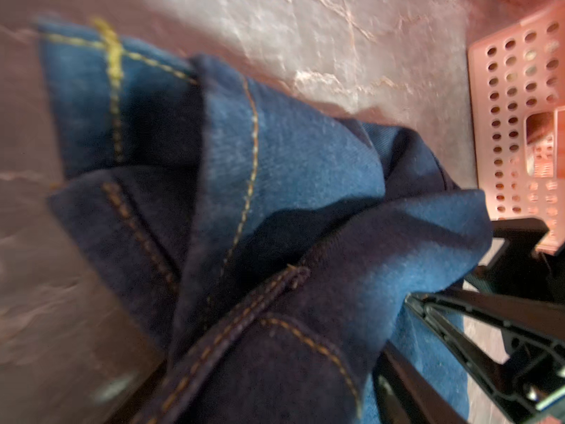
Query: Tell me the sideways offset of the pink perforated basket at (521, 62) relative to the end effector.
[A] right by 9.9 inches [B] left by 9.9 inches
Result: [A] right by 9.9 inches
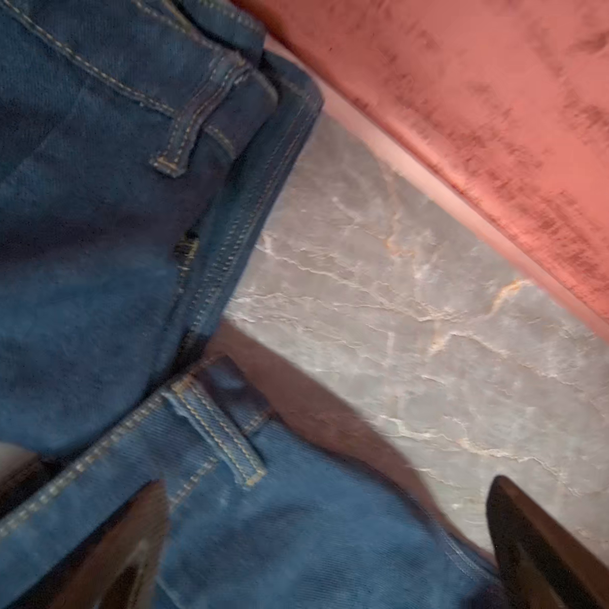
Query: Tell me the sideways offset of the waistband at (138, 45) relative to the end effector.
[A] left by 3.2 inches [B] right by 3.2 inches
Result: [A] left by 3.2 inches
